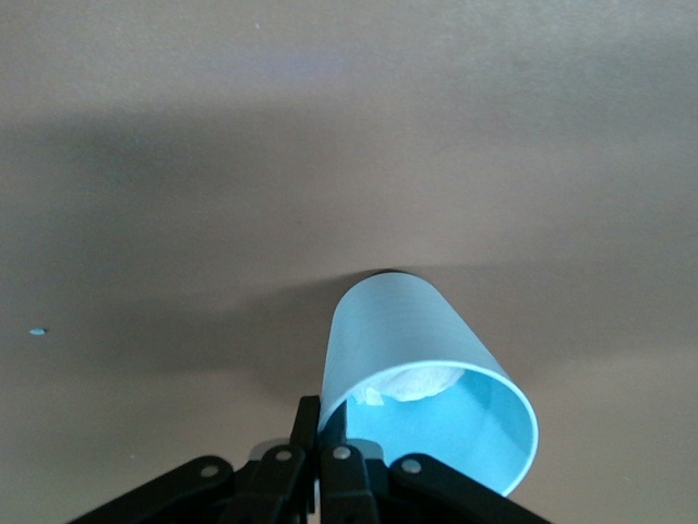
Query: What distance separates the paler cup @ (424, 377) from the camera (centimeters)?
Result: About 19.3 centimeters.
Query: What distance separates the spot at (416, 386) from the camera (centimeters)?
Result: About 19.5 centimeters.
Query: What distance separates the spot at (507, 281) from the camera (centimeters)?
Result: About 19.9 centimeters.
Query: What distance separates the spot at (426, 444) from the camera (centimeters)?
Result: About 17.8 centimeters.
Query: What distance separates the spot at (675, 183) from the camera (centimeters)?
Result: About 17.9 centimeters.
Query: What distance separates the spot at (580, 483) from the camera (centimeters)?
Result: About 25.5 centimeters.
